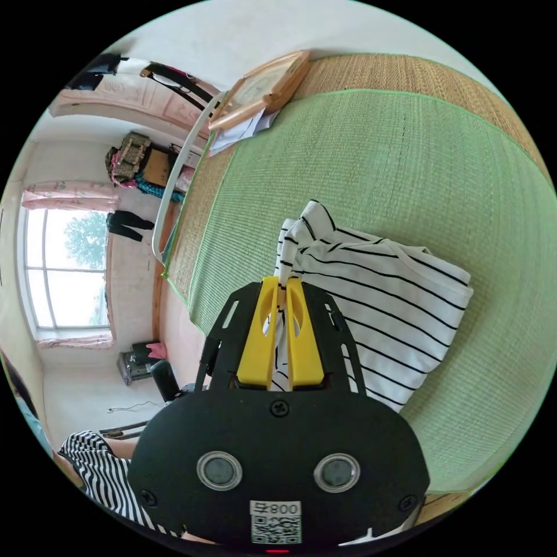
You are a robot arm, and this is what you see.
Is the point at (x=205, y=235) or is the point at (x=258, y=199) the farther one from the camera?
The point at (x=205, y=235).
Distance to the point at (x=198, y=343) exceeds distance to the point at (x=194, y=261) by how much?
Around 1126 millimetres.
what depth is the point at (x=341, y=369) at
Around 62 millimetres.
What distance is the point at (x=395, y=198) from the camera at?
Around 182 millimetres.
depth of the point at (x=190, y=174)
Around 1466 millimetres.
Now find how far the point at (x=395, y=198) is from the point at (x=341, y=369).
Around 242 millimetres.
